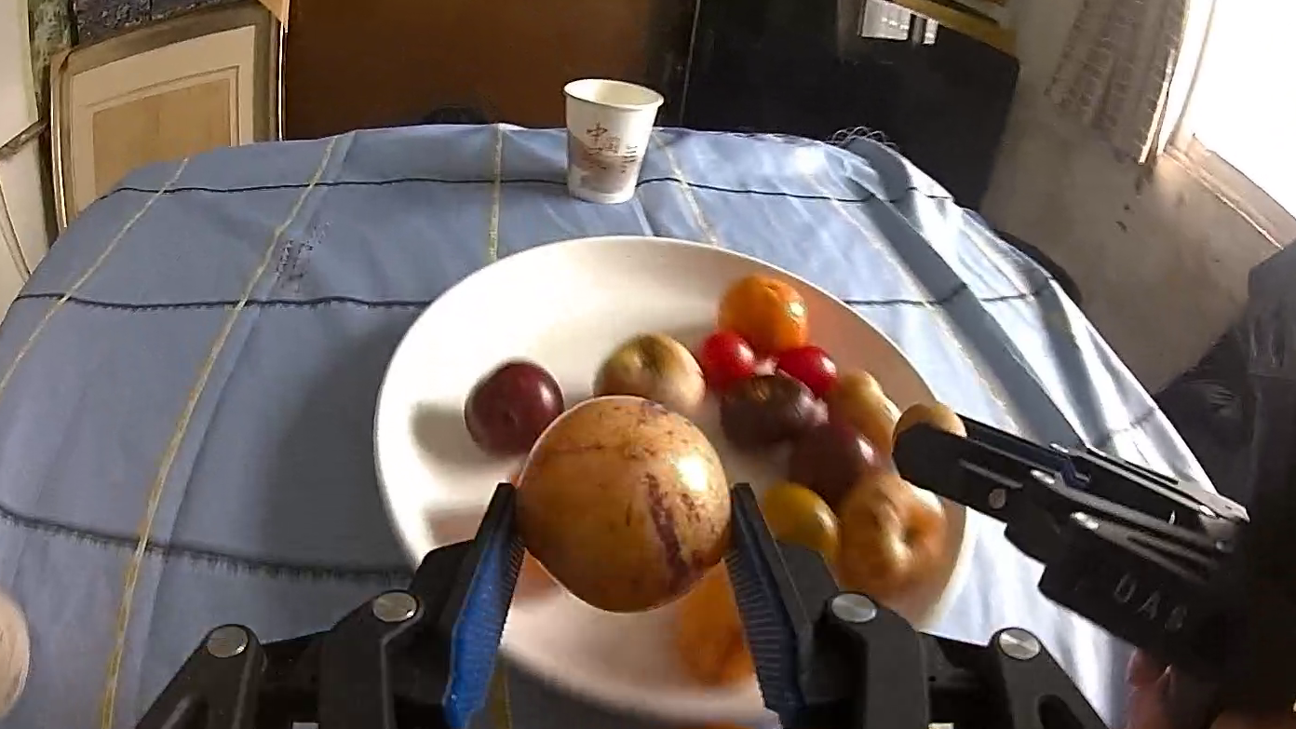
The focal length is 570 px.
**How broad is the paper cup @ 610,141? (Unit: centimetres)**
6.2 cm

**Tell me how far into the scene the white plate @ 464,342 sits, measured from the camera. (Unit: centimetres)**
26.0 cm

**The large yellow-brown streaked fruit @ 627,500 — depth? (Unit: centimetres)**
9.8 cm

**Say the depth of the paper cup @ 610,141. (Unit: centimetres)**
39.9 cm

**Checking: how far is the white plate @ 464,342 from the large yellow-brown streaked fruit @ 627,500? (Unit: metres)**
0.181 m

